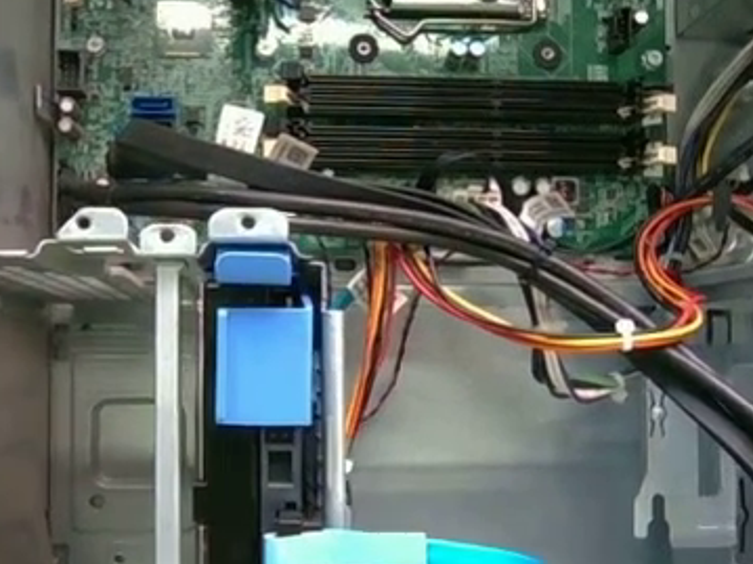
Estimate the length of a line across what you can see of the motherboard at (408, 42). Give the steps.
Physical size ≈ 24.4 cm
Opposite edges: (57, 42), (665, 42)
Size in the image = 665 - 57 = 608 px
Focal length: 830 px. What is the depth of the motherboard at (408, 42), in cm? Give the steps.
Distance = focal length · physical size / size in the image = 830 · 24.4 / 608 = 33.3 cm
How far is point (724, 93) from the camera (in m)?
0.322
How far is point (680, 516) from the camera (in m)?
0.289
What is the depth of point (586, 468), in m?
0.347
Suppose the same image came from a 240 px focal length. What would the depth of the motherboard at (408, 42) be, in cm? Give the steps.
Distance = focal length · physical size / size in the image = 240 · 24.4 / 608 = 9.6 cm
